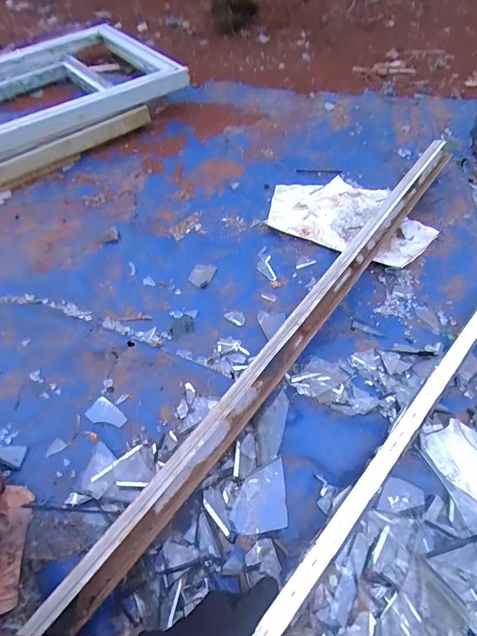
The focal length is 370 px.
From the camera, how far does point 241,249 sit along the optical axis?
67.1 cm

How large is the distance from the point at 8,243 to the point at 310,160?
630 mm

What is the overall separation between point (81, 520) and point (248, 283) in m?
0.398

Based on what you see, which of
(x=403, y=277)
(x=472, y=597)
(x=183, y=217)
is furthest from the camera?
(x=183, y=217)

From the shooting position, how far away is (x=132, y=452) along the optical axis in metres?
0.465

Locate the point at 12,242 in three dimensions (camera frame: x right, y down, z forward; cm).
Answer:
(-43.4, -14.6, 71.8)

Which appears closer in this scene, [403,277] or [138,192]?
[403,277]

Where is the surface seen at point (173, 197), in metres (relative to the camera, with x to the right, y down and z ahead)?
(-0.133, -0.245, 0.762)

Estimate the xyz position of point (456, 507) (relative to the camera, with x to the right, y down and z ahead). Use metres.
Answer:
(0.239, 0.208, 0.410)

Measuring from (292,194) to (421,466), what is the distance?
1.729 feet

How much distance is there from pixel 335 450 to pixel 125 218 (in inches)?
21.91

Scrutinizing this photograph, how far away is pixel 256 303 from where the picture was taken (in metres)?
0.592

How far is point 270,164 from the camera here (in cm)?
81.4

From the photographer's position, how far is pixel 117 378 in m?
0.532

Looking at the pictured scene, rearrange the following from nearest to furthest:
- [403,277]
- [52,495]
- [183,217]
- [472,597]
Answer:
[472,597], [52,495], [403,277], [183,217]

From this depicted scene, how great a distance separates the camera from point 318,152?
2.647 feet

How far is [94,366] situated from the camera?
548 millimetres

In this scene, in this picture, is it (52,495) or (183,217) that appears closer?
(52,495)

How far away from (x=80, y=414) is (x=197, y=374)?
16.5 centimetres

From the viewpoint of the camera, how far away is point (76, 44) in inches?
41.96

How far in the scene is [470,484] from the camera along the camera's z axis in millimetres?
416

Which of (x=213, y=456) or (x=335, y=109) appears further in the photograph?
(x=335, y=109)

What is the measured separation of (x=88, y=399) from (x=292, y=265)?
1.254ft
